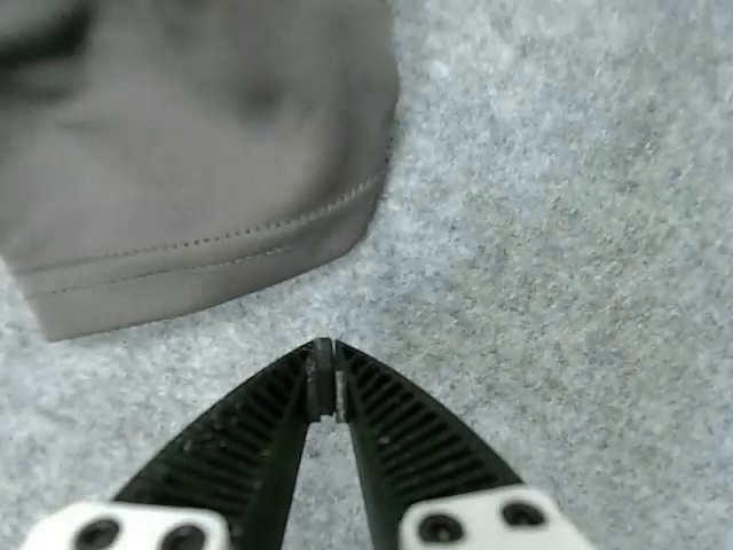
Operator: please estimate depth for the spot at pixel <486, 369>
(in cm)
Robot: 15 cm.
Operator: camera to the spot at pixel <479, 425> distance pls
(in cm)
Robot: Close to 15 cm.
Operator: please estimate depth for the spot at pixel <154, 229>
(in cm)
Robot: The spot at pixel <154, 229> sits about 12 cm away.
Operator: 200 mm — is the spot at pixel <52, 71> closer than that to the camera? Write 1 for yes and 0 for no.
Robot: 1
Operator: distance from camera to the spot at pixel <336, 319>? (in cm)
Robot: Close to 14 cm.
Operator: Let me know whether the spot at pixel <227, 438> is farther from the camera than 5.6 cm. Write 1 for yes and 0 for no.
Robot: 1
